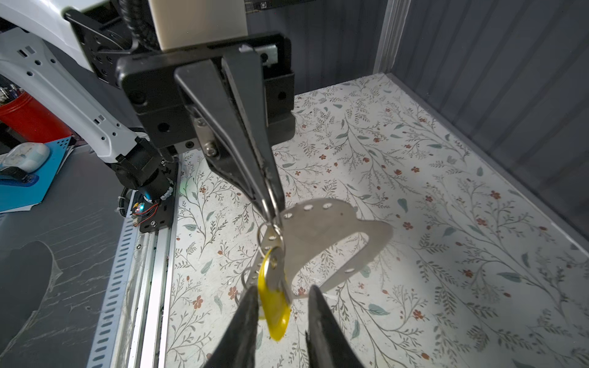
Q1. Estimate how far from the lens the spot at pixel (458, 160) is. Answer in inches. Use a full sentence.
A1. The distance between the lens and the spot at pixel (458, 160) is 19 in.

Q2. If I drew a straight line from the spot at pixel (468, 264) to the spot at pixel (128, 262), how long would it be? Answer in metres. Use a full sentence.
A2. A string stretched from the spot at pixel (468, 264) to the spot at pixel (128, 262) would measure 0.64 m.

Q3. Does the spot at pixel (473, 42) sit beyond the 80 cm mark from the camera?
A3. No

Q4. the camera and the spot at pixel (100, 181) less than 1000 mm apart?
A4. Yes

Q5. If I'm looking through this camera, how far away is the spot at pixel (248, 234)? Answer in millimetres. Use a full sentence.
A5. The z-distance from the camera to the spot at pixel (248, 234) is 433 mm.

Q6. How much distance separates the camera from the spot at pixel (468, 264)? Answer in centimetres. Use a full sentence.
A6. From the lens, the spot at pixel (468, 264) is about 35 cm away.

